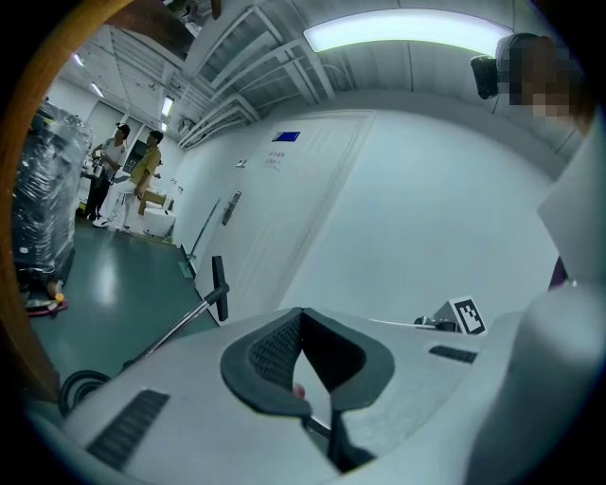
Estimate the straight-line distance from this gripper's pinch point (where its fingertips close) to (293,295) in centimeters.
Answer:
74.6

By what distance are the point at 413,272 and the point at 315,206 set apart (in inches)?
25.48

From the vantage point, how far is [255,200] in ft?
3.733

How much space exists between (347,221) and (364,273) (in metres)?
0.292

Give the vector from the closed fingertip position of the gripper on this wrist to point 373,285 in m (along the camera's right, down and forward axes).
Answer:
(0.331, 0.162, 0.518)

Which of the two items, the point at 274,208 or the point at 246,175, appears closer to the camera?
the point at 274,208

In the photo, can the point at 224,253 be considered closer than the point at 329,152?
No

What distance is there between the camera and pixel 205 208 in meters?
1.673

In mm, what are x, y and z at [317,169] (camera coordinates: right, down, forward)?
(104, -500, 932)

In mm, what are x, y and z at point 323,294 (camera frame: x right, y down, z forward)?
(109, 283, 727)

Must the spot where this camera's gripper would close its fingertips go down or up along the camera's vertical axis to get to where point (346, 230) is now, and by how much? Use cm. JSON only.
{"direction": "up", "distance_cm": 10.8}

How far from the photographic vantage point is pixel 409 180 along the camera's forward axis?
641 mm

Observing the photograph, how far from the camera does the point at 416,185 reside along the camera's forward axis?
62.0 cm

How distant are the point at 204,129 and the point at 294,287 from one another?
3.851 meters

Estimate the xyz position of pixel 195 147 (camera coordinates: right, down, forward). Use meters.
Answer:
(-3.343, -2.925, 3.370)

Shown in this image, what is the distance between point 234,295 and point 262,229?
22.47 inches

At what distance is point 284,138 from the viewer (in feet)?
3.838

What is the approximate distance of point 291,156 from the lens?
42.17 inches

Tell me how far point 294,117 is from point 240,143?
958mm

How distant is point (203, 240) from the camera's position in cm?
151.2

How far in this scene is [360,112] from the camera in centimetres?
87.9

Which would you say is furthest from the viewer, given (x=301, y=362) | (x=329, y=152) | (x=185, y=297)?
(x=185, y=297)

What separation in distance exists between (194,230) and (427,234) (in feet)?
7.914

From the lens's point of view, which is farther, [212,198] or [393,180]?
[212,198]

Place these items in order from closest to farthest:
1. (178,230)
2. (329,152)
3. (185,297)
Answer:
(329,152), (185,297), (178,230)

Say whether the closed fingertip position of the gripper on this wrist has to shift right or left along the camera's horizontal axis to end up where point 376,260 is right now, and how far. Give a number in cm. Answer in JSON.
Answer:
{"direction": "right", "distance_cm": 35.0}

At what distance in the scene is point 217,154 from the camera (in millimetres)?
2045
